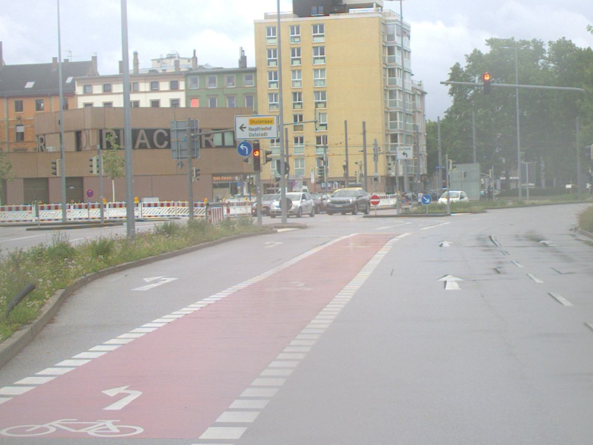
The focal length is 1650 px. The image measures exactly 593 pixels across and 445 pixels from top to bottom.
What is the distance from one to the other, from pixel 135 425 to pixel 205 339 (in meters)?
6.73

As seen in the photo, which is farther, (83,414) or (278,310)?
(278,310)

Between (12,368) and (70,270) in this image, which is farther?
(70,270)

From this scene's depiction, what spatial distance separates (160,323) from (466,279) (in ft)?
34.5

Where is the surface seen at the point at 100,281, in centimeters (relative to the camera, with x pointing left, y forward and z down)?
(335, 2825, 100)

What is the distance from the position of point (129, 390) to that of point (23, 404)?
1.05m

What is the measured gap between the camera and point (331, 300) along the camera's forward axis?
23.6m

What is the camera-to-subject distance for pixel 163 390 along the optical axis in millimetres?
13053

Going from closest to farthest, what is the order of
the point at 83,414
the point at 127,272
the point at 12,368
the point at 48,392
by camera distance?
the point at 83,414 → the point at 48,392 → the point at 12,368 → the point at 127,272

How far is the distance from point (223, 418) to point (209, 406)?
2.21 ft

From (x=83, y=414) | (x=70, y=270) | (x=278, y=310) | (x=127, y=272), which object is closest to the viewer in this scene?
(x=83, y=414)

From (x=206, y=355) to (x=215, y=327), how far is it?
122 inches

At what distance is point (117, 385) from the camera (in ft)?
42.9

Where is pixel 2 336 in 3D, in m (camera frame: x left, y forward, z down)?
(2.91, 16.39, 1.12)

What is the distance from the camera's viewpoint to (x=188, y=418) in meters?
11.2

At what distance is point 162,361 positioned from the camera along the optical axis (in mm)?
15146

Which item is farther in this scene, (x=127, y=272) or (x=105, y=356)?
(x=127, y=272)

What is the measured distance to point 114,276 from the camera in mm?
30120

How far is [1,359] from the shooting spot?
14229mm

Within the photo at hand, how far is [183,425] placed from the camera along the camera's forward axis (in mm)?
10957

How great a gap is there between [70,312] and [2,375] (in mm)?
7019

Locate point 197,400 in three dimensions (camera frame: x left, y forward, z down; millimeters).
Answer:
(732, 12233, 1312)

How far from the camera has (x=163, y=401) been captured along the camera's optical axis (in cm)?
1208
